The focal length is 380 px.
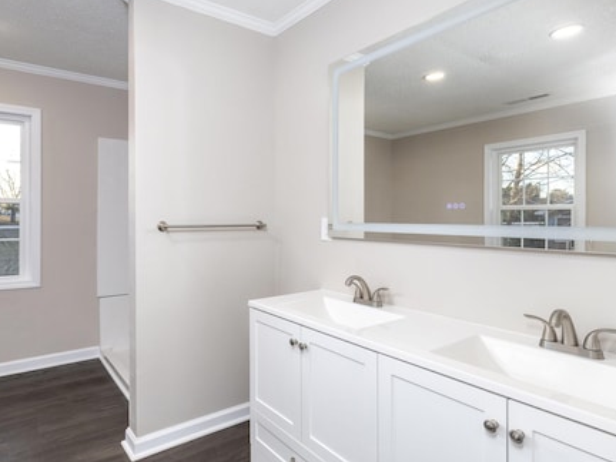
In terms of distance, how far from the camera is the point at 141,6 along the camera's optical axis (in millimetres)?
1927

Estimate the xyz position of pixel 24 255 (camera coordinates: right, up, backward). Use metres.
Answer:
(-2.38, -0.21, -2.95)

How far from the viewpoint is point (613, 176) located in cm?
128

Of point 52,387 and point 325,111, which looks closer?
point 325,111

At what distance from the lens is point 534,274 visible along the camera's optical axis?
146cm

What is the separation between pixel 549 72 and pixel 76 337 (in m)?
3.66

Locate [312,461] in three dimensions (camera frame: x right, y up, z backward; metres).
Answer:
(0.01, -0.93, -1.60)

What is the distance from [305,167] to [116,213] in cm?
203

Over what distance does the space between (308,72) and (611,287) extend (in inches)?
67.8

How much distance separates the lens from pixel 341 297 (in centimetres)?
208

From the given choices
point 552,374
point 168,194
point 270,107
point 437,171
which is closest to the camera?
point 552,374

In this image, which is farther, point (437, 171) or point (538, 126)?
point (437, 171)

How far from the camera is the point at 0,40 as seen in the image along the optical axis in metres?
2.41

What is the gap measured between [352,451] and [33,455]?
5.71 ft

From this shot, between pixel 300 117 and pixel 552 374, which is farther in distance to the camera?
pixel 300 117

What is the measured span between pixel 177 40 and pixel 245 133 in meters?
0.65

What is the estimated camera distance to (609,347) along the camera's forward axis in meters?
1.32

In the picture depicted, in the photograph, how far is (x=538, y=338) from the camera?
4.73 feet

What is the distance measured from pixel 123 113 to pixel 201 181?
70.9 inches

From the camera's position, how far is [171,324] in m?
2.10

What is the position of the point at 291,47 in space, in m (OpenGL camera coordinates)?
(-0.11, 1.14, -2.36)

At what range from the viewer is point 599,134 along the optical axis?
51.5 inches

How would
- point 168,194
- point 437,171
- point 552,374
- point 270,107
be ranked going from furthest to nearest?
point 270,107 > point 168,194 > point 437,171 > point 552,374
